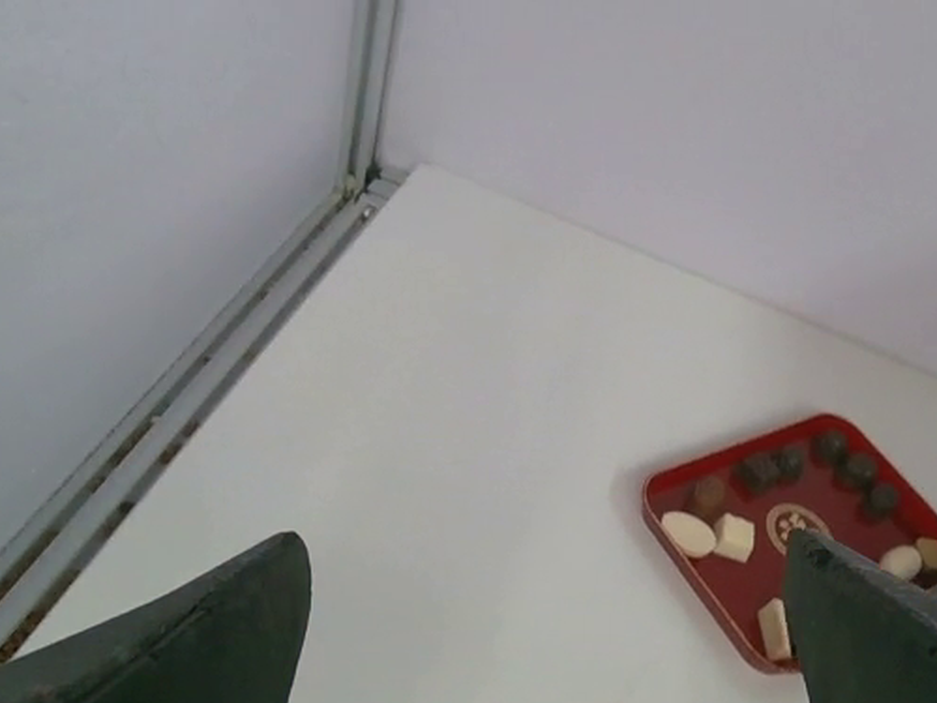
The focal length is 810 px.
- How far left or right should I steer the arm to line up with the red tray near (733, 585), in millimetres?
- For the red tray near (733, 585): 127 mm right.
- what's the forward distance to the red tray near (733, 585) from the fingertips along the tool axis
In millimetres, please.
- 201 mm forward.
